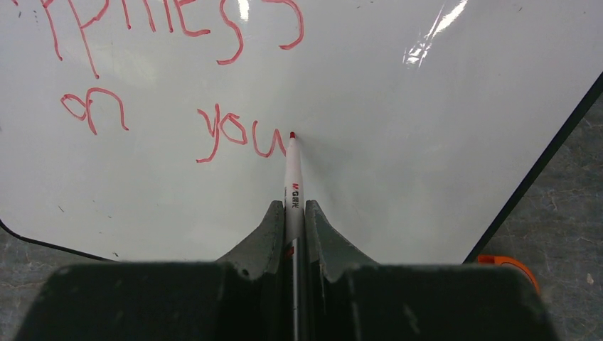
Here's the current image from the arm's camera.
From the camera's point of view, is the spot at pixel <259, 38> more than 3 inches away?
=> yes
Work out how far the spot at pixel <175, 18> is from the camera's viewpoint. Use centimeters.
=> 16.4 centimeters
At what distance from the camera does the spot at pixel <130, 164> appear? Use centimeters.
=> 22.6 centimeters
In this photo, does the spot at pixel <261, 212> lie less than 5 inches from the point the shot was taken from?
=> no
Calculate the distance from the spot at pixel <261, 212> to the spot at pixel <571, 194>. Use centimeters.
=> 34.3 centimeters
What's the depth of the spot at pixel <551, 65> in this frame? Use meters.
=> 0.144 meters
